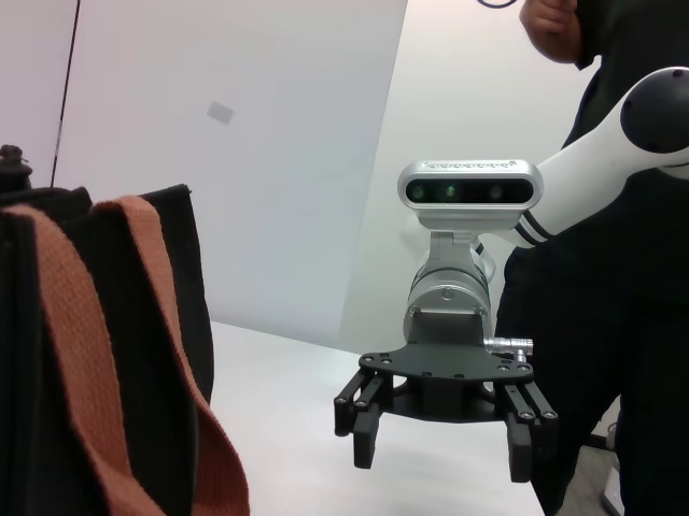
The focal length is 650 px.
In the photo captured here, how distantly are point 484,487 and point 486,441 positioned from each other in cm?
10.7

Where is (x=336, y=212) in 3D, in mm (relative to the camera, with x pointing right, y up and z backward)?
(-1, 64, -854)

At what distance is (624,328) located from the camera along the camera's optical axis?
2.963 ft

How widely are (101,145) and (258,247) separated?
239 mm

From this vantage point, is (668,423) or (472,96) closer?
(668,423)

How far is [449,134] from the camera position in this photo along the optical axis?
184.7cm

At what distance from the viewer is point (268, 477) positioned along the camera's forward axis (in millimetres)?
518

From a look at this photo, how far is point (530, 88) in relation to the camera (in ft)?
5.955

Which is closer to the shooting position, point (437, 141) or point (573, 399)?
point (573, 399)

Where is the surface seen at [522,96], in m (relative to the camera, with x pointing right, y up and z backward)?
(0.510, 0.455, -1.819)

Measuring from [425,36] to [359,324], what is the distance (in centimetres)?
83.7

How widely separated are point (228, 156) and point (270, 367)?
11.02 inches

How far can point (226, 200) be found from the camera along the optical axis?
0.858m

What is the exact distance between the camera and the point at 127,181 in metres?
0.857

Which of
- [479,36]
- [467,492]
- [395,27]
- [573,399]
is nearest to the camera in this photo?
[467,492]

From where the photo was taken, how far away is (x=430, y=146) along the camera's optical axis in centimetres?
185.5

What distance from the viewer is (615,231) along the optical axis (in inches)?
33.78

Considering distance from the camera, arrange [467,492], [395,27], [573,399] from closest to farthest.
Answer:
[467,492] < [395,27] < [573,399]

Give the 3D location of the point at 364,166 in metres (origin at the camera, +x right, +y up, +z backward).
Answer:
(0.035, 0.122, -0.841)

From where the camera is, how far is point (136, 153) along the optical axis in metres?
0.851

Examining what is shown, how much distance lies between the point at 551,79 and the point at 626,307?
3.601 feet

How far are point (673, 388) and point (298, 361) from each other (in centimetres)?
48.8

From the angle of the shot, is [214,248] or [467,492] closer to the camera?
[467,492]
